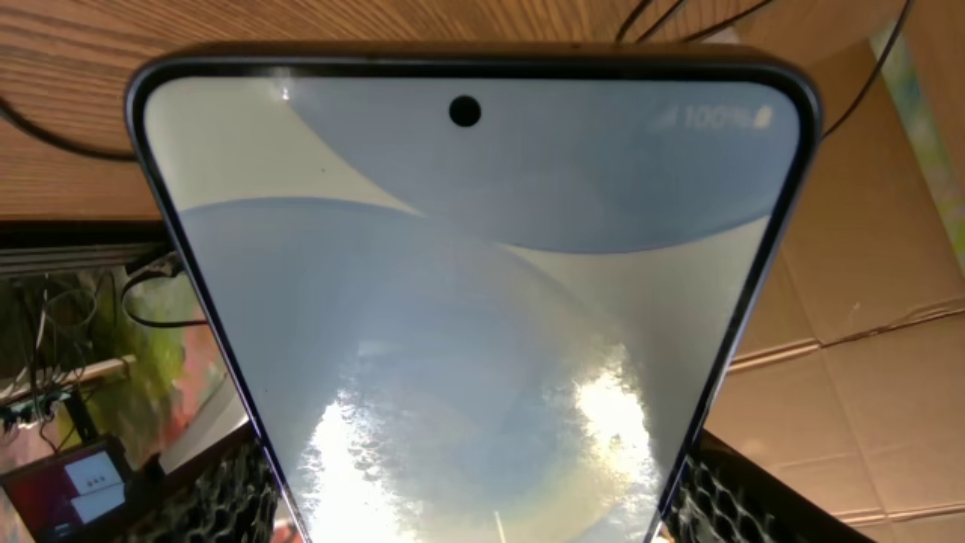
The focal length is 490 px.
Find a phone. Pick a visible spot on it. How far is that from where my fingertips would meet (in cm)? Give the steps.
Where the fingertips would meet: pixel (478, 446), depth ≈ 9.5 cm
Phone: pixel (477, 220), depth ≈ 6.1 cm
Ahead = object depth − fingertip depth = 6.1 − 9.5 = -3.4 cm
Right of the fingertips ≈ 0.0 cm
Down from the fingertips ≈ -4.0 cm
Straight-line distance = √(ahead² + right² + down²) = √((-3.4)² + 0.0² + (-4.0)²) = 5.2 cm
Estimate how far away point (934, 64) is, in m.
0.666
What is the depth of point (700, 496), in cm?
8.2
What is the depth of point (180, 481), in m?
0.067
